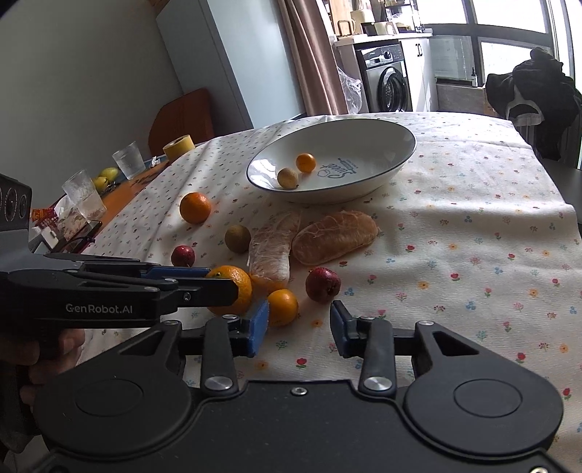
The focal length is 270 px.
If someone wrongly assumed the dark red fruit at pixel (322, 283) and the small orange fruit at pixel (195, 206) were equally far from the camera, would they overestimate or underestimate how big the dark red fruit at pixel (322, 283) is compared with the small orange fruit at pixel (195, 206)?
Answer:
overestimate
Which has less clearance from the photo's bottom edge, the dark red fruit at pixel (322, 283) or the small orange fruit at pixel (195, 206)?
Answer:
the dark red fruit
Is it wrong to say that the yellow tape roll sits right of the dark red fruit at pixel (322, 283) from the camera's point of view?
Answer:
yes
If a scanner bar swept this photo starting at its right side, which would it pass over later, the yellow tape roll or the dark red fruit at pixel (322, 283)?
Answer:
the yellow tape roll
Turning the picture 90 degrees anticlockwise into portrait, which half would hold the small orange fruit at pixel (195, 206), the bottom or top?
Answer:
bottom
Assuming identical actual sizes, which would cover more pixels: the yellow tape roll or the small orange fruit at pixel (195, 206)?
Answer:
the small orange fruit
